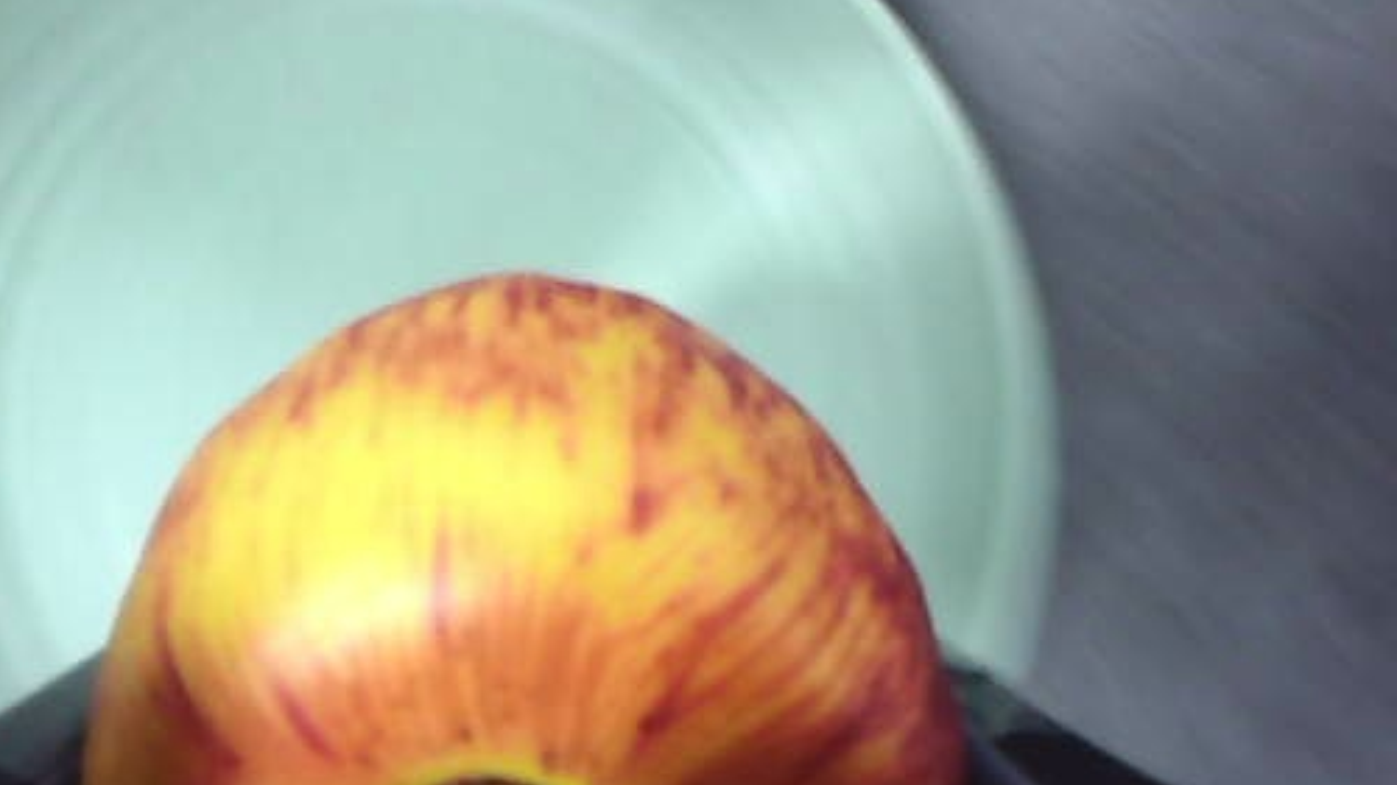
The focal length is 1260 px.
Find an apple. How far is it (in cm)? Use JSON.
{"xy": [523, 646], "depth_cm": 7.7}
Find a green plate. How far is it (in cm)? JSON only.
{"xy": [345, 46], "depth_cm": 22.6}
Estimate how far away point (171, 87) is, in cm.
22.9
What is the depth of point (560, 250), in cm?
21.8
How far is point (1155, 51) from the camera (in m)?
0.210
